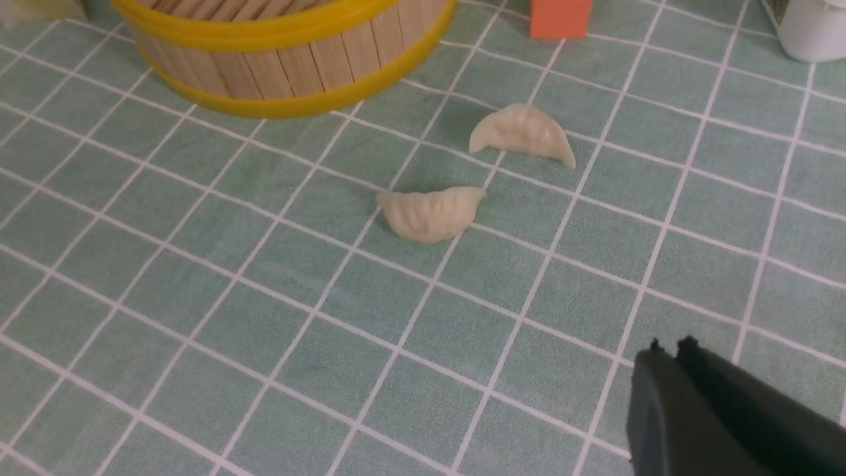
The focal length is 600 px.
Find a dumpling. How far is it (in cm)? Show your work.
Pixel: (518, 129)
Endpoints: (477, 125), (567, 139)
Size in pixels = sqrt((567 - 477)^2 + (139 - 125)^2) = 91 px
Real size: about 5.0 cm
Distance from the camera = focal length * real size / size in pixels = 600 * 5.0 / 91 = 33.0 cm
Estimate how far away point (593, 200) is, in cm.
32.7
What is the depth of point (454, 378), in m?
0.284
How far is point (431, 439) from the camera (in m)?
0.271
